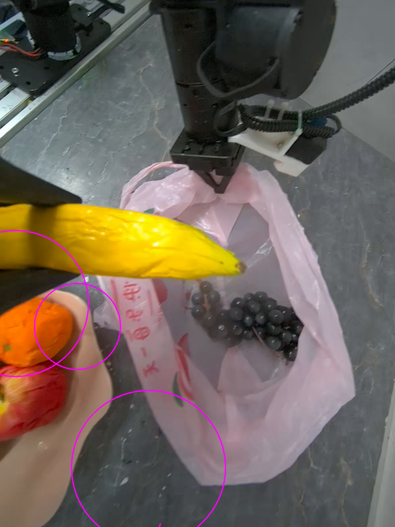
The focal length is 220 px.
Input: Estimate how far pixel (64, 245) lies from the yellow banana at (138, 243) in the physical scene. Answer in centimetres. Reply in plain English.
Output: I get 2.3 centimeters.
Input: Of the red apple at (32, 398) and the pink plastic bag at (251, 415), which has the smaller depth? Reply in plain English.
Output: It's the red apple.
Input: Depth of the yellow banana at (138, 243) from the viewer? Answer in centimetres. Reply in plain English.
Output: Roughly 7.7 centimeters.
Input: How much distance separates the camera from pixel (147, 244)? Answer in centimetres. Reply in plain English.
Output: About 7.8 centimeters from the camera.
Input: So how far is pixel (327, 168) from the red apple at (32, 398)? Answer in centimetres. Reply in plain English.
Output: Approximately 56.1 centimeters.
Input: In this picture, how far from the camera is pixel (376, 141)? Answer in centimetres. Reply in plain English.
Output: About 54.9 centimeters.
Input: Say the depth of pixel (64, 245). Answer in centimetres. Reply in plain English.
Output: The camera is 7.4 centimeters from pixel (64, 245).
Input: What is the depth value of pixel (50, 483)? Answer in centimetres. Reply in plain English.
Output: It's 23.2 centimeters away.
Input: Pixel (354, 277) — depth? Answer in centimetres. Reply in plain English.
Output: The camera is 42.4 centimeters from pixel (354, 277).
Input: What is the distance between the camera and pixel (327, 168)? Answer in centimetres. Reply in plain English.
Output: It's about 44.6 centimeters away.
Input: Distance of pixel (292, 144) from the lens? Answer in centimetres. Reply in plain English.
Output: Estimated at 21.4 centimeters.
